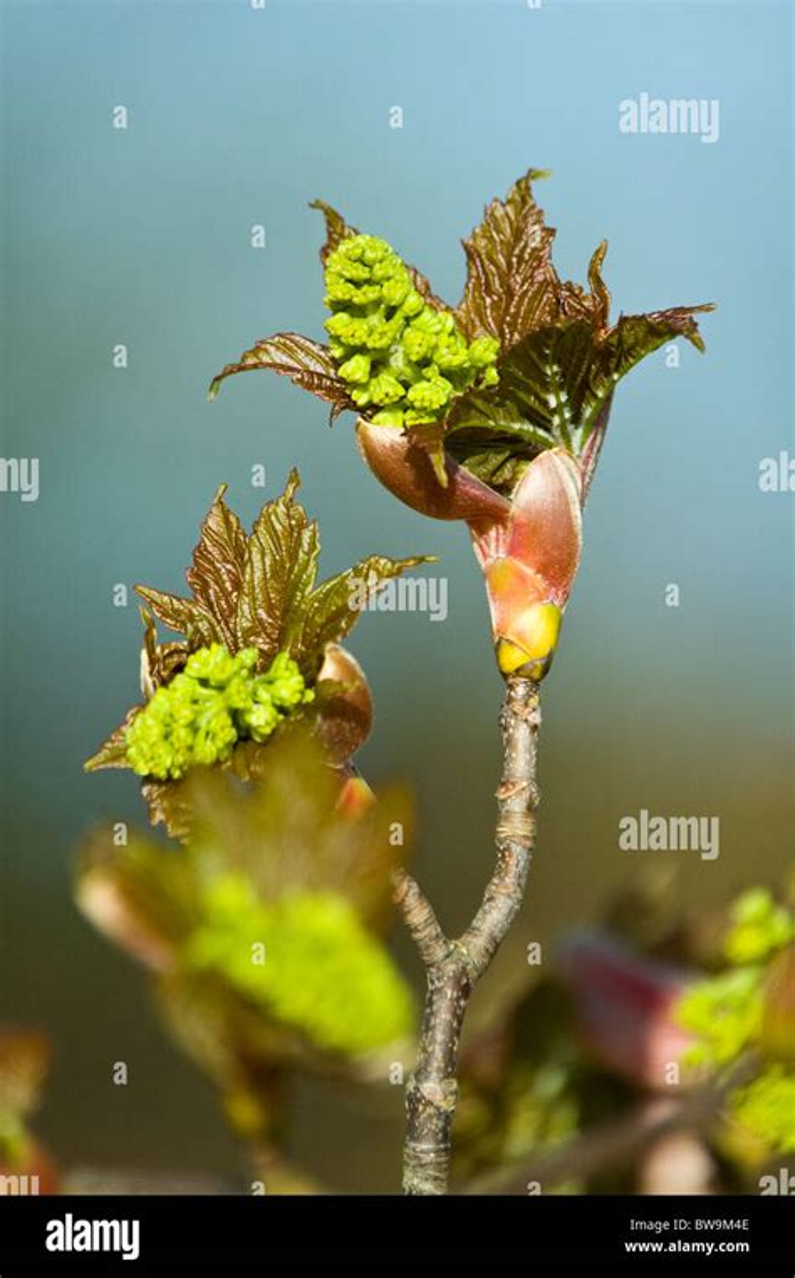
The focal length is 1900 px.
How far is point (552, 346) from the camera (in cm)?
21.1
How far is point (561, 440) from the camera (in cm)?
21.9
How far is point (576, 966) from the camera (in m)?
0.273
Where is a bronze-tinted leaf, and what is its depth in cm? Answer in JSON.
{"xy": [277, 574], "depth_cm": 21.4}
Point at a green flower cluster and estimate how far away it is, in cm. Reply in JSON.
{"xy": [304, 965], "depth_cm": 23.9}
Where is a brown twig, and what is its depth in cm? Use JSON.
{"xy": [465, 948], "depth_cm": 21.6}
